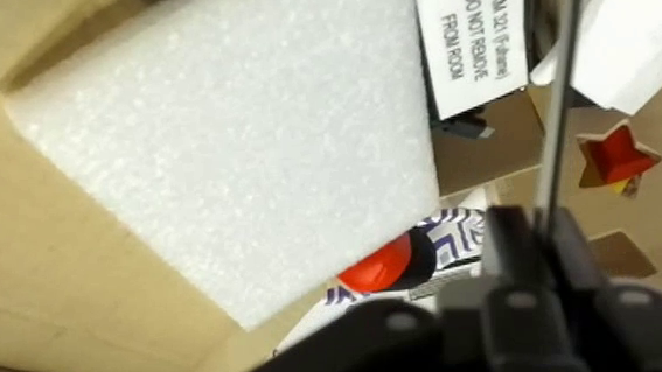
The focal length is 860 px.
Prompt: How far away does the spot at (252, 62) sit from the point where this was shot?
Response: 238 millimetres.

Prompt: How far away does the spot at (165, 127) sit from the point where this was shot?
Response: 242 millimetres.

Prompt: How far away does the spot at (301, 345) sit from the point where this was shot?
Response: 115 millimetres.

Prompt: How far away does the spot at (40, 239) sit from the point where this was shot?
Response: 258 millimetres.

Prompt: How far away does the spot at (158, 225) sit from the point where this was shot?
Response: 283 millimetres.

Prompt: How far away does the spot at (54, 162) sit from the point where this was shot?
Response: 228 millimetres.

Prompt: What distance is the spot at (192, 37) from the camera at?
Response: 216 millimetres.

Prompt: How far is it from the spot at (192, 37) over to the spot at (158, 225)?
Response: 86 millimetres.

